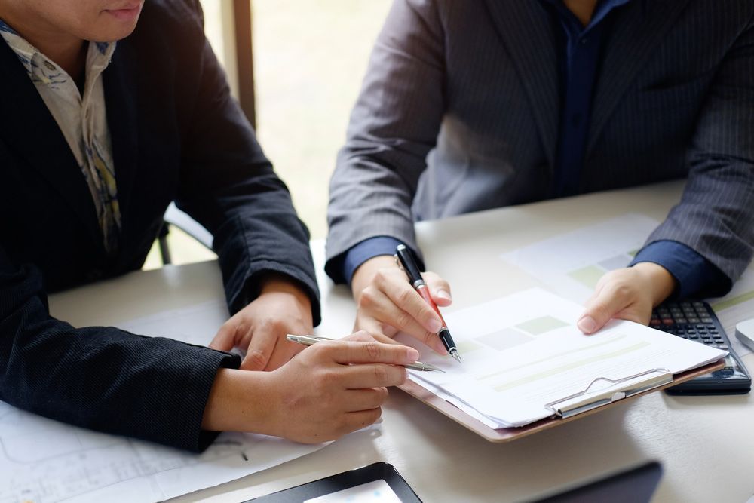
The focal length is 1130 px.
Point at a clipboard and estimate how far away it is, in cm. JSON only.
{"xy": [563, 404], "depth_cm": 95.6}
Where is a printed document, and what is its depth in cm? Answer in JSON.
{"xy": [545, 358], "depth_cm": 104.4}
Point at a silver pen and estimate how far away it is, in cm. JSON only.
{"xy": [318, 338], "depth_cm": 106.9}
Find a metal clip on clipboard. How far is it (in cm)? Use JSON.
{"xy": [609, 394], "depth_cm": 96.7}
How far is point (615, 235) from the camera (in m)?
1.376
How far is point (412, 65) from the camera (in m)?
1.430
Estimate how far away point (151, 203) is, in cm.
132.2
